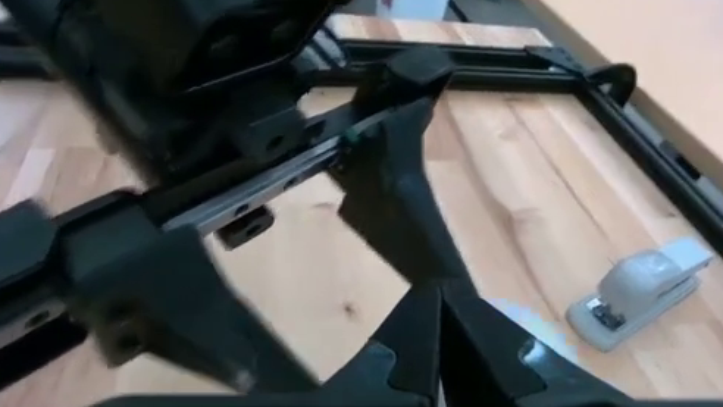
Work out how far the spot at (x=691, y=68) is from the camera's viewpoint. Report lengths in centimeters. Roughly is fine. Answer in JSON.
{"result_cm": 62}
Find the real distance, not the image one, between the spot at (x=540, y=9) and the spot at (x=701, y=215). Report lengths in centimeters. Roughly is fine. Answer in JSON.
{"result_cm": 46}
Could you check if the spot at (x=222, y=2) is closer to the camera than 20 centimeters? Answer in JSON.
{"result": true}
